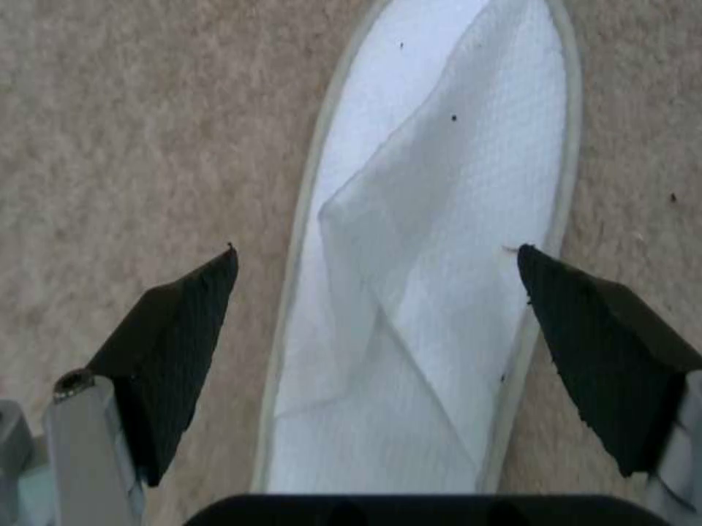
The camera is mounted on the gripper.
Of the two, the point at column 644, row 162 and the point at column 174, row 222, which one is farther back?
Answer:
Comparing how far the point at column 644, row 162 and the point at column 174, row 222 are from the camera, the farther is the point at column 174, row 222.
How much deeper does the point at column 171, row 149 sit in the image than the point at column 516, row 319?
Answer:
With the point at column 516, row 319 set to zero depth, the point at column 171, row 149 sits at 0.039 m.
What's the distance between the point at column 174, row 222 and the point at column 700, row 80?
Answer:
The straight-line distance between the point at column 174, row 222 and the point at column 700, row 80 is 0.245 m.
